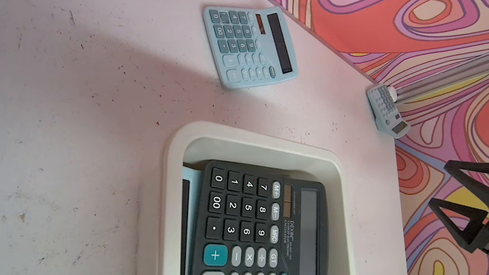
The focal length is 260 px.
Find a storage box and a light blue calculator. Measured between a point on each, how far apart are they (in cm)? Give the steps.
Storage box: pixel (202, 140), depth ≈ 19.6 cm
Light blue calculator: pixel (248, 34), depth ≈ 41.4 cm
Offset in the image plane ≈ 18.6 cm
Depth offset = 41.4 - 19.6 = 21.8 cm
Distance = √(offset in the image plane² + depth offset²) = √(18.6² + 21.8²) = 28.7 cm
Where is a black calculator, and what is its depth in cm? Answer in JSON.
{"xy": [259, 257], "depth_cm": 25.0}
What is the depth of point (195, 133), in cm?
18.5
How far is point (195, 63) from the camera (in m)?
0.370
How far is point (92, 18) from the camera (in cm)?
29.2
